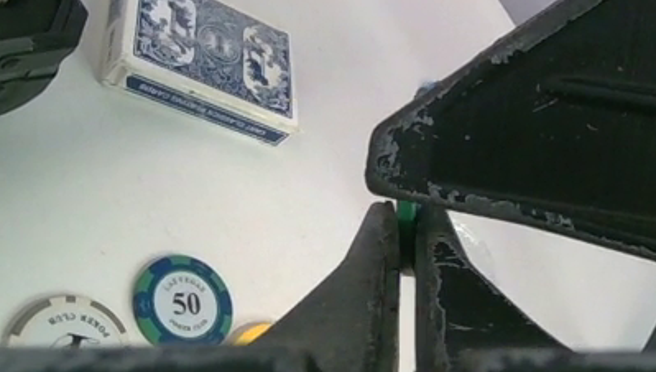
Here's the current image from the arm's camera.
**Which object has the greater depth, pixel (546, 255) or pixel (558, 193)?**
pixel (546, 255)

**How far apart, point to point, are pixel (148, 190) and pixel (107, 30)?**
approx 7.5cm

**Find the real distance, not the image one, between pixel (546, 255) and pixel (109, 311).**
About 30.4cm, straight-line.

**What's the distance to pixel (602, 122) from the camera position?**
11.0cm or so.

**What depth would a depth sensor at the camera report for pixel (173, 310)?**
It's about 27.5cm away.

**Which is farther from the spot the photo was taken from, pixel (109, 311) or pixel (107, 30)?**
Pixel (107, 30), it's more distant.

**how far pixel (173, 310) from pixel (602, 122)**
That's roughly 20.1cm.

